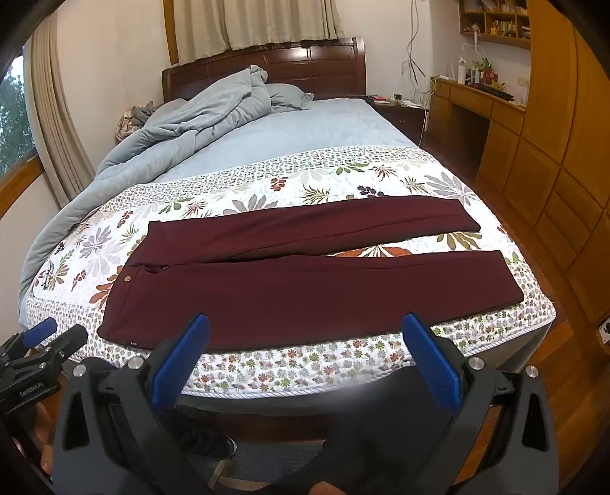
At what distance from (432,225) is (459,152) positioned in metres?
1.976

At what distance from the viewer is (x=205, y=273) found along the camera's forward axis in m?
0.424

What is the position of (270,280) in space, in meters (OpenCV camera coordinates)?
(-0.062, 0.053, 0.406)

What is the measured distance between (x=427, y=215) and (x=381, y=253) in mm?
172

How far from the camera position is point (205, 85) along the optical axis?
154.6cm

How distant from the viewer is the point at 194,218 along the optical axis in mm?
570

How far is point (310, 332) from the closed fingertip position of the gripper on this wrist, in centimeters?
21.9

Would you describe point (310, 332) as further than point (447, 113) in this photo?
No

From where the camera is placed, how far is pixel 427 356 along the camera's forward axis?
0.084 m

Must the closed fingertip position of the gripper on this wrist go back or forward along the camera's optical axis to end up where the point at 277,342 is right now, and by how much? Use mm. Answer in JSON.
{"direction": "forward", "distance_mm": 196}

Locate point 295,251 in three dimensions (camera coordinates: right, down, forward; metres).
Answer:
(-0.020, 0.004, 0.447)

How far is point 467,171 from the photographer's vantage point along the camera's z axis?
63.78 inches

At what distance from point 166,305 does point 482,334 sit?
56.8 centimetres

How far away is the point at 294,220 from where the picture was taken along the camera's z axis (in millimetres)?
509

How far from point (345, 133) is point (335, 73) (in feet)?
3.640

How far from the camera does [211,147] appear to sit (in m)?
1.076

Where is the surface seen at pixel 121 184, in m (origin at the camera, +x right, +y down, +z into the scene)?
(-0.830, -0.295, 0.778)

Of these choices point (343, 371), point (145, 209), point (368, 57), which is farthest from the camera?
point (368, 57)

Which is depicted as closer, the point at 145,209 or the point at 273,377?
the point at 273,377

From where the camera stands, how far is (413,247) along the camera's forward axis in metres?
0.436

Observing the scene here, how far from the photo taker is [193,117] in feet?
3.514

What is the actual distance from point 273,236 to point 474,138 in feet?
6.916

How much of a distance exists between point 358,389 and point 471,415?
0.295 meters

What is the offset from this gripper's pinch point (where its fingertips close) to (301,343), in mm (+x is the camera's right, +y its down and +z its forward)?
(-8, 100, 193)

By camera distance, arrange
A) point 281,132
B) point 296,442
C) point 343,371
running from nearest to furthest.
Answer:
point 343,371, point 296,442, point 281,132

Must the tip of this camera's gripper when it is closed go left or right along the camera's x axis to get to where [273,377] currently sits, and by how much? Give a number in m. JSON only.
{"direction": "left", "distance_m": 0.049}

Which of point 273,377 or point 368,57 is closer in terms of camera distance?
point 273,377
